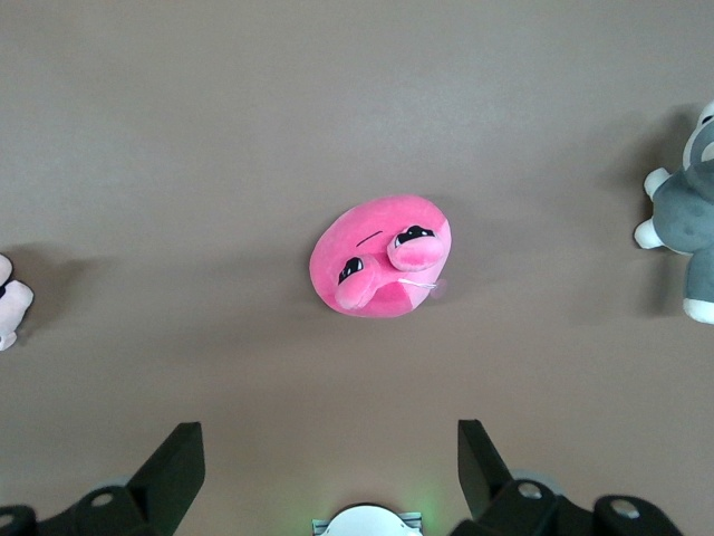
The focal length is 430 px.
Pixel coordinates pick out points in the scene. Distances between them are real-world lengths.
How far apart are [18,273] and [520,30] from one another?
31.48 inches

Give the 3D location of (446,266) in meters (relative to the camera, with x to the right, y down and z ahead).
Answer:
(0.127, -0.005, 0.631)

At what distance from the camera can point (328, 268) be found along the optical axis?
519mm

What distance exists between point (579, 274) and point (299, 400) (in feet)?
1.52

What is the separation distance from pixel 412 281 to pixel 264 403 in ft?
1.16

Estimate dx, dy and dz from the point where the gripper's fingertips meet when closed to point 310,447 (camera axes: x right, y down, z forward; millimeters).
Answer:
(-69, 228, 533)

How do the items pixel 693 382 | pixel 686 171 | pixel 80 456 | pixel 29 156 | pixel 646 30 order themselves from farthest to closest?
pixel 80 456, pixel 693 382, pixel 29 156, pixel 646 30, pixel 686 171

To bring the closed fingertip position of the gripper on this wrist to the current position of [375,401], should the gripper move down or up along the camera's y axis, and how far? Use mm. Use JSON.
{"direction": "down", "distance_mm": 147}

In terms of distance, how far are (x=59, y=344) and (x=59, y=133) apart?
1.050ft

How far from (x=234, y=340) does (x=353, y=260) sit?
300mm

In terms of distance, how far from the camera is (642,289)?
631mm

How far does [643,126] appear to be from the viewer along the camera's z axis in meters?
0.58

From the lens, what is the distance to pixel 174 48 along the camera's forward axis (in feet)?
1.90

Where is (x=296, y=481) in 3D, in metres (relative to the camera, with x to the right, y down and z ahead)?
(-0.105, 0.351, 0.711)

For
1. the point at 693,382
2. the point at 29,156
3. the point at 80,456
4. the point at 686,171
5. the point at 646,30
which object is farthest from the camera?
the point at 80,456

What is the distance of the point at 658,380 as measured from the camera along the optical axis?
66.0cm

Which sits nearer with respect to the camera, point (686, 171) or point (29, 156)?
point (686, 171)

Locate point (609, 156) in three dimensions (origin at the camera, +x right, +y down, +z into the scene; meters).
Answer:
(0.347, -0.156, 0.594)

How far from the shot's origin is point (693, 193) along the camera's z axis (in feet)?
1.68

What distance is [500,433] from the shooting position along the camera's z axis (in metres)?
0.69

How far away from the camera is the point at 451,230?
0.62 metres

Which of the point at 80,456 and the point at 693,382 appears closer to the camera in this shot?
the point at 693,382

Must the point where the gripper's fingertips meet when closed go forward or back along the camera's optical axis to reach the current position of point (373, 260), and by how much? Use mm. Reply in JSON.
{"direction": "forward", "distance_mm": 296}

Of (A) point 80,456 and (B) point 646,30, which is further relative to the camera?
(A) point 80,456

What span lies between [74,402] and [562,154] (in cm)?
83.6

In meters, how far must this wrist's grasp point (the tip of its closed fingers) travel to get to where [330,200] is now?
0.48

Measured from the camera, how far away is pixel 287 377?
673 mm
